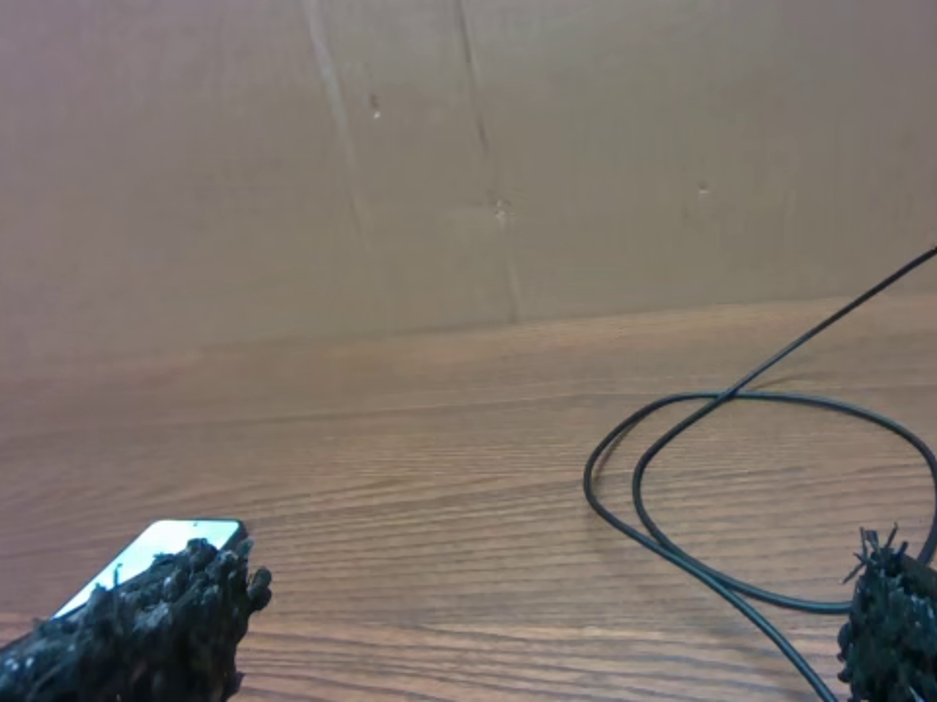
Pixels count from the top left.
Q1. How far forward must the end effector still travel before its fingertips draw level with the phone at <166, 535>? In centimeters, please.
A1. 24.9 cm

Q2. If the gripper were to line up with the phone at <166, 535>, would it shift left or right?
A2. left

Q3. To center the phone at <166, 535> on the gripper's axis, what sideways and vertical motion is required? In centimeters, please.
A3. 25.5 cm left / 21.1 cm down

